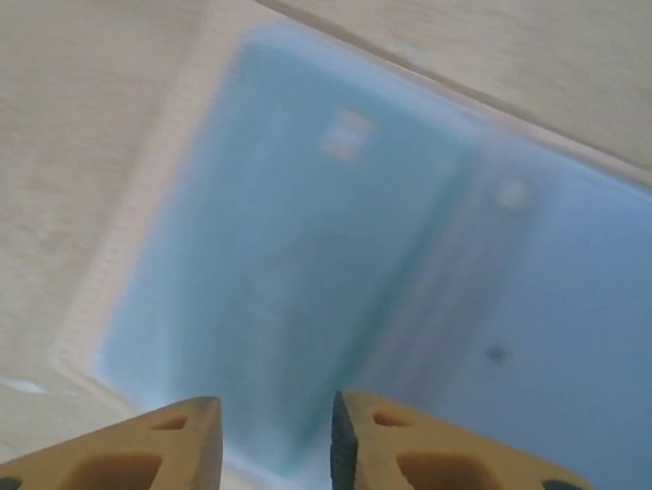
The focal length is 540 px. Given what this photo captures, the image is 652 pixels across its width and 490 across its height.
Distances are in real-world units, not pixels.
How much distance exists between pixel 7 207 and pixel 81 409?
2.39 inches

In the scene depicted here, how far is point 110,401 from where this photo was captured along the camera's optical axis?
14.0 cm

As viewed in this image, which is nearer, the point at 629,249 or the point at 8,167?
the point at 629,249

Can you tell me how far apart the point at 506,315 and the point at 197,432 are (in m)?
0.07

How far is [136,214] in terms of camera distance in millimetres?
139

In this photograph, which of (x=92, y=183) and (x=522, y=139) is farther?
(x=92, y=183)

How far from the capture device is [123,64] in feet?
0.46

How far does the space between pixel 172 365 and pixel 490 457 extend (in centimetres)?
8.7

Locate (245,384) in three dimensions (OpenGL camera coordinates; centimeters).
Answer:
(-2.0, -3.4, -13.1)

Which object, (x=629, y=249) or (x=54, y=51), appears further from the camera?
(x=54, y=51)

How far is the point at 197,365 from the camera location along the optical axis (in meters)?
0.13

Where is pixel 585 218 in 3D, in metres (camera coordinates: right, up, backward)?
(0.054, 0.006, -0.118)

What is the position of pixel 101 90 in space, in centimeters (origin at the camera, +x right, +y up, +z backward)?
(-6.1, 4.2, -14.1)

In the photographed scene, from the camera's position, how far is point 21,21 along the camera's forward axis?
14.5cm

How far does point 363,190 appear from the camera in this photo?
12.5 cm

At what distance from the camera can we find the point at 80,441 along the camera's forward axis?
7.2 centimetres

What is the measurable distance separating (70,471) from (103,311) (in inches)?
3.17

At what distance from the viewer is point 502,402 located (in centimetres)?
12.1

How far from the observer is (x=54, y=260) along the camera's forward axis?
0.471ft

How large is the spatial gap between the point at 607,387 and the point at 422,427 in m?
0.06

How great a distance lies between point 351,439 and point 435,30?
9.2cm
